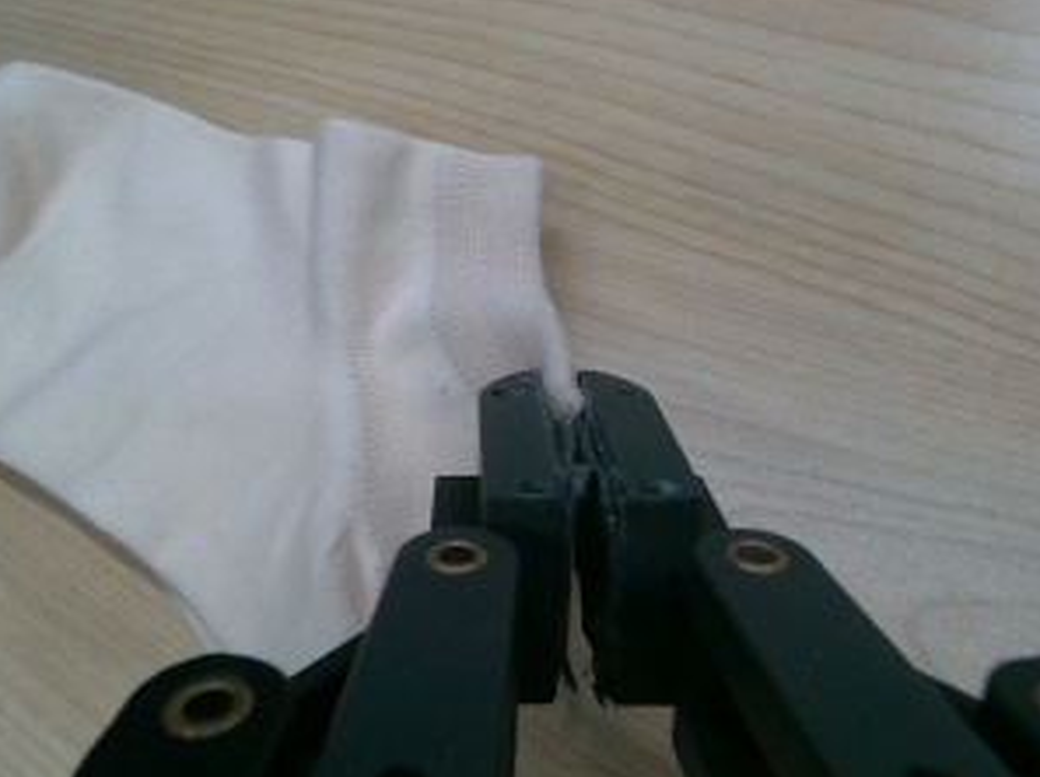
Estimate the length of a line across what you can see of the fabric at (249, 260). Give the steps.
True size ≈ 8.6 cm
Edges: (68, 503), (354, 122)
Size in pixels = √((354 − 68)² + (503 − 122)²) = 476 px
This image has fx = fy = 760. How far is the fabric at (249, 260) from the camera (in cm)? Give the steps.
Distance from the camera = focal length × true size / size in pixels = 760 × 8.6 / 476 = 13.7 cm
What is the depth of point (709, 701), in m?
0.070
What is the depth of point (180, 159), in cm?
16.7
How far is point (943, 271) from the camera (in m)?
0.122
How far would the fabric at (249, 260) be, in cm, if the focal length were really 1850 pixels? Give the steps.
Distance from the camera = focal length × true size / size in pixels = 1850 × 8.6 / 476 = 33.4 cm
